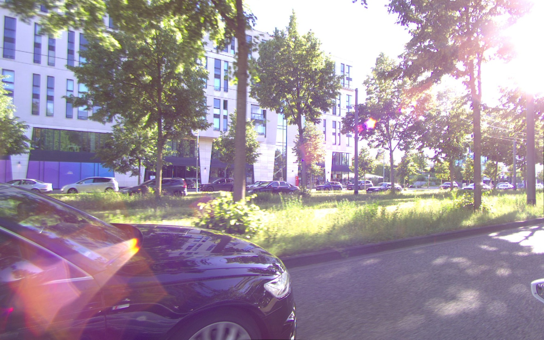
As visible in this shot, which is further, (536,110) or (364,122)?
(364,122)

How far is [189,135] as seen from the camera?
59.0 feet

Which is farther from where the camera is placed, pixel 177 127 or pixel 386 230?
pixel 177 127

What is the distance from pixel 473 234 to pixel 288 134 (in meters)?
43.2

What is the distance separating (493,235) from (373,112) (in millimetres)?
17422

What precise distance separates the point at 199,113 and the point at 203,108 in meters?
0.44

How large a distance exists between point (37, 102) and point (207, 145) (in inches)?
841

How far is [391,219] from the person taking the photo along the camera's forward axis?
7346 millimetres

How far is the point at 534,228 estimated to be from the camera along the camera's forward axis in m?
8.38

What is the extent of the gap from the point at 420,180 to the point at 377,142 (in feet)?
182

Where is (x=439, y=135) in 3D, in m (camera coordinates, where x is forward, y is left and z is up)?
(28.34, -16.79, 3.59)

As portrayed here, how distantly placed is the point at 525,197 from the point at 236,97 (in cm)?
1531

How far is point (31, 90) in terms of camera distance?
31727 millimetres

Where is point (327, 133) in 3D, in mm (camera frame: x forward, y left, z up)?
(54458, -10434, 7234)

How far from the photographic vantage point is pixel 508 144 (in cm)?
3535

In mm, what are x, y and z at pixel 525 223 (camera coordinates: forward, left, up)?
(9382, -8448, -1648)

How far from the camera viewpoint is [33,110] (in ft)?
105

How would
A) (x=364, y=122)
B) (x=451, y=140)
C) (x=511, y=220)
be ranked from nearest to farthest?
(x=511, y=220)
(x=364, y=122)
(x=451, y=140)

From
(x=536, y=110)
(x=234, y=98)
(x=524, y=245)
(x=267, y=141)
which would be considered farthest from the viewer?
(x=267, y=141)

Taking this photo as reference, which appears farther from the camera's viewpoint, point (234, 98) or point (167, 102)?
point (167, 102)

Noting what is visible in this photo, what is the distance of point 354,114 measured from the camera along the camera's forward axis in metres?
23.0

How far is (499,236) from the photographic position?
23.7 ft

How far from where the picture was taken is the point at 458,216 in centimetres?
875
